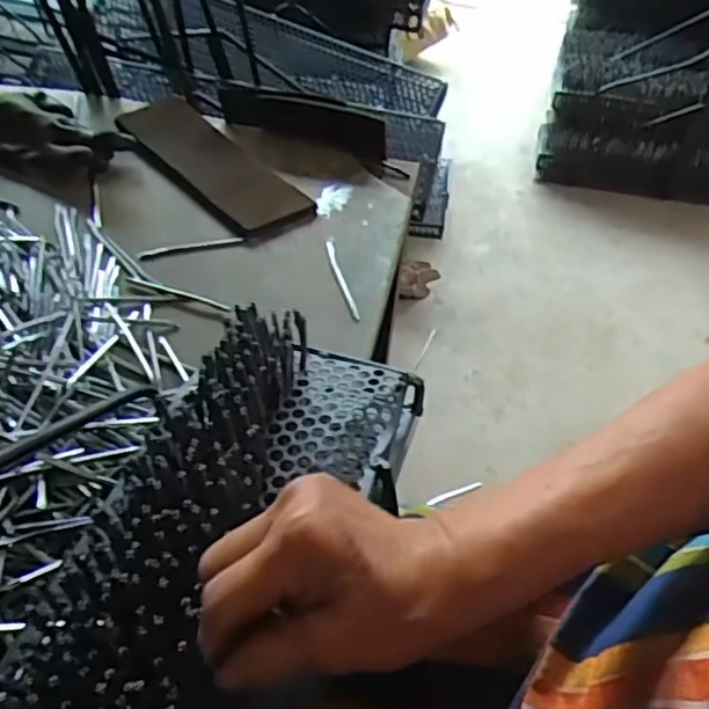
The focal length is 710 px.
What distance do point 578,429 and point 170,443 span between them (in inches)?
37.10

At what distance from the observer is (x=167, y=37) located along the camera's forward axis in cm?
100.2

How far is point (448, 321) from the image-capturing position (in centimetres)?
134.2

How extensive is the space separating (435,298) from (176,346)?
2.772 ft

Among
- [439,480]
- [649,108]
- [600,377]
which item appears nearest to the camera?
[439,480]

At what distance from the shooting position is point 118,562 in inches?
13.33

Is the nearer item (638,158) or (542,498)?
(542,498)

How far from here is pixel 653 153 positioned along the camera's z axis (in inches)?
60.50

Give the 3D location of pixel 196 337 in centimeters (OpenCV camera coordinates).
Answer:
(-13.3, -1.4, 60.2)

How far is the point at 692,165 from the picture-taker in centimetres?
154.1

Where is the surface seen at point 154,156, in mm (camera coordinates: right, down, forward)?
(-214, -211, 762)

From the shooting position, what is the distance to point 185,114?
811mm

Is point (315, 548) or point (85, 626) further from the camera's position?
point (85, 626)

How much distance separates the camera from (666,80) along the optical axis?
4.776 ft

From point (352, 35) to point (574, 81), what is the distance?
0.489m

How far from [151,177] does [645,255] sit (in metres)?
1.111

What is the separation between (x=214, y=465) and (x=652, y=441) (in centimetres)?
21.6

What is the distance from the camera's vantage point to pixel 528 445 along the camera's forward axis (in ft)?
3.805

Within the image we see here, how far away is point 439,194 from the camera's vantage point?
135.1cm

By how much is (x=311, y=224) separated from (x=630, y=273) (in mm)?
947

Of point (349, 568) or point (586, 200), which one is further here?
point (586, 200)

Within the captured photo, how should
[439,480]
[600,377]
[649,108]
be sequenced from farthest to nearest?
[649,108], [600,377], [439,480]

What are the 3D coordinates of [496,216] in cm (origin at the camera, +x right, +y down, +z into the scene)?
(30.5, -29.8, 153.3)
